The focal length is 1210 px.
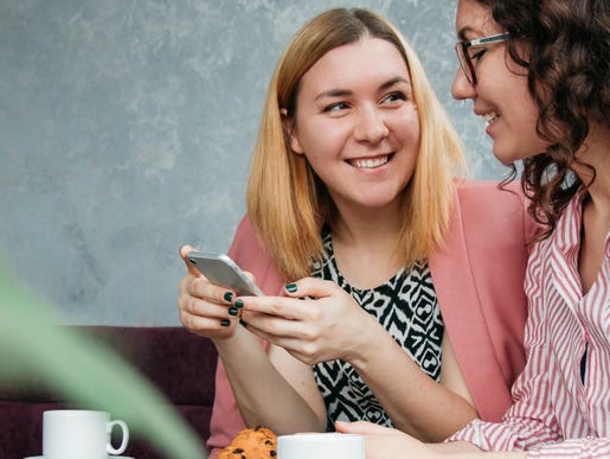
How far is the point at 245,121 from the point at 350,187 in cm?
116

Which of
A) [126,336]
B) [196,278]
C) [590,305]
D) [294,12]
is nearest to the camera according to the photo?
[590,305]

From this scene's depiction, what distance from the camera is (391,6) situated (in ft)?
9.35

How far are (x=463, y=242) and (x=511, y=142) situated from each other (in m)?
0.44

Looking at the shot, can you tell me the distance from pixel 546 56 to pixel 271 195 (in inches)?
29.1

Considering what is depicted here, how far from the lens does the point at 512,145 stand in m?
1.42

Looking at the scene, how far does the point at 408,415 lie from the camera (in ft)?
5.55

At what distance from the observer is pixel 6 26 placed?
3210mm

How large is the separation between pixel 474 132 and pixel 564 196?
4.18 feet

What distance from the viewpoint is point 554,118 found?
4.37 ft

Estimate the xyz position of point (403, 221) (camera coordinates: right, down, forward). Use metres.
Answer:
(0.16, -0.01, 1.92)

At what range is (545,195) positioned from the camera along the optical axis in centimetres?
153

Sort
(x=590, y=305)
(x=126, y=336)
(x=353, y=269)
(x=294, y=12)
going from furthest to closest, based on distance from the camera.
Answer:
(x=294, y=12) > (x=126, y=336) > (x=353, y=269) > (x=590, y=305)

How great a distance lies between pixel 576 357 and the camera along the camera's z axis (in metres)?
1.36

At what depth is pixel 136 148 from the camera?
3.11 m

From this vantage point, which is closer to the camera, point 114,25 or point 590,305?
point 590,305

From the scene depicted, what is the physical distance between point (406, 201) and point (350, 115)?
163 millimetres

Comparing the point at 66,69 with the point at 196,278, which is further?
the point at 66,69

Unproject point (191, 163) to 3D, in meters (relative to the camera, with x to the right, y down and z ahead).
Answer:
(-0.29, -0.17, 3.05)

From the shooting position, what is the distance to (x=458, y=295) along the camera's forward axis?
1.80 metres

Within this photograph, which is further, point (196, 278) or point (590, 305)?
point (196, 278)

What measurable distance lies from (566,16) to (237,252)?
2.90 ft

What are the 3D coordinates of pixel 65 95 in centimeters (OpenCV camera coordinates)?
(-63, -35, 318)
